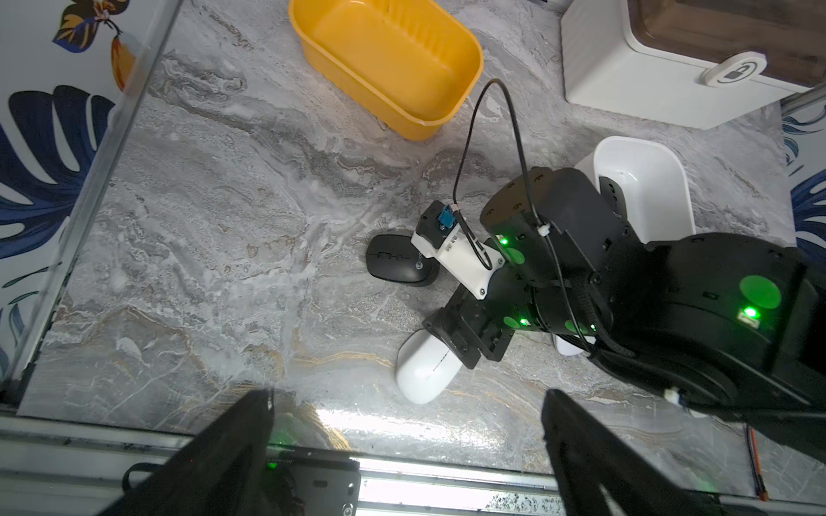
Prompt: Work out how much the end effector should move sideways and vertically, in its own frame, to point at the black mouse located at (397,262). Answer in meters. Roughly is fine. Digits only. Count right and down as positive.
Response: -0.01, 0.09

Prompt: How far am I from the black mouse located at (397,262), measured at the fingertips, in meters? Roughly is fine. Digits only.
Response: 0.27

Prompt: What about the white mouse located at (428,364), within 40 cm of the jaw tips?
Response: Yep

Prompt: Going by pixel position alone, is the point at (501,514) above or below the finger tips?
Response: Below

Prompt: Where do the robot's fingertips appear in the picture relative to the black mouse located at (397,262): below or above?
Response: Below

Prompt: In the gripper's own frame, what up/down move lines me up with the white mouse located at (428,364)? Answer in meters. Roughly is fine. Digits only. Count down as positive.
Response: 0.18

